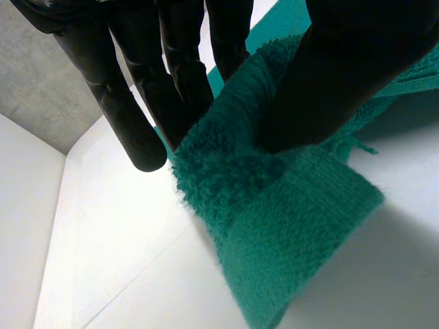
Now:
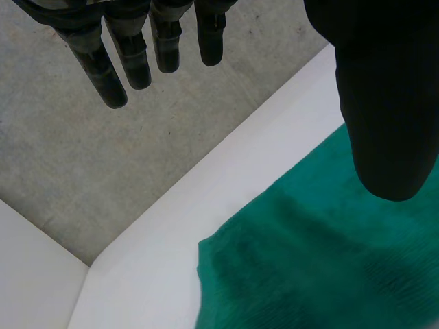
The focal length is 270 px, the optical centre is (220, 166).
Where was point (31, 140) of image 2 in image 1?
out of view
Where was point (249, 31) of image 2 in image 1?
out of view
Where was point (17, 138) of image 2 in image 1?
out of view
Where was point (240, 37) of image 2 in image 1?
out of view
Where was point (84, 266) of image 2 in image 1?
[61, 155]
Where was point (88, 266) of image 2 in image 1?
[65, 155]
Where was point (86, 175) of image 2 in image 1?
[48, 60]
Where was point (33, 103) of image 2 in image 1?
out of view
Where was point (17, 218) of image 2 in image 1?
out of view
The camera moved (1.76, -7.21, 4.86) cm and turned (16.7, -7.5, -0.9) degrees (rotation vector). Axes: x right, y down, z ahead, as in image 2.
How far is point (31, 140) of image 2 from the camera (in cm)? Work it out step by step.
Match in image 1: out of view, so can't triangulate
Depth ≈ 56.4 cm
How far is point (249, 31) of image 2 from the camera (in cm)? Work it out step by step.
Match in image 1: out of view, so can't triangulate
Depth ≈ 64.5 cm
